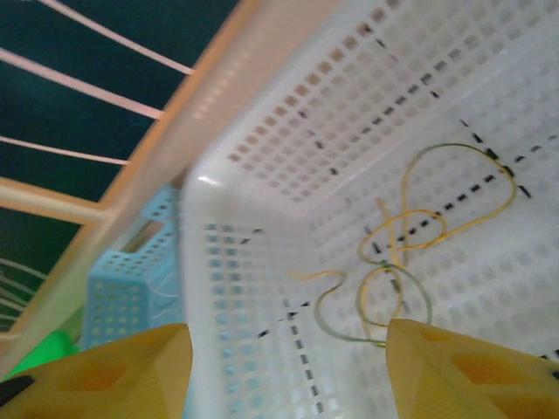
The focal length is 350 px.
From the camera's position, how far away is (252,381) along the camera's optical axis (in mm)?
211

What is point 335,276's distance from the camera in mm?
273

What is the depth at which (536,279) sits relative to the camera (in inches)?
7.30

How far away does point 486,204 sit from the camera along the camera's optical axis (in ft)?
0.696

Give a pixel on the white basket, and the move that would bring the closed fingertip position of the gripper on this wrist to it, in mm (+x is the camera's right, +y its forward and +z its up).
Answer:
[263,175], offset (-15, 189, 66)

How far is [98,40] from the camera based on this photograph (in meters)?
0.274

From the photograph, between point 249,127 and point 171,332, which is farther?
point 249,127

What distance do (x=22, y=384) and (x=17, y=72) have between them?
0.997 ft

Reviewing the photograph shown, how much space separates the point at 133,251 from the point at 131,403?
40.4 centimetres

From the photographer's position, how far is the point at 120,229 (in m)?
0.447

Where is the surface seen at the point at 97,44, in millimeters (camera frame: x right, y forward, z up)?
(-147, 275, 136)

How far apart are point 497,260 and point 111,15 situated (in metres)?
0.320

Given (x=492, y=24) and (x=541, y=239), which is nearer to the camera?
(x=541, y=239)

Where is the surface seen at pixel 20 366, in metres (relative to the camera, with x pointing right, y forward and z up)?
(-0.383, 0.506, -0.227)

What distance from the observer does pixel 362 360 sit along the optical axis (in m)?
0.239

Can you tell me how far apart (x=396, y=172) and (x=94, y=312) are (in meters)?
0.391

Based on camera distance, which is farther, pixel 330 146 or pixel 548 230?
pixel 330 146

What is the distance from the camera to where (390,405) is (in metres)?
0.220
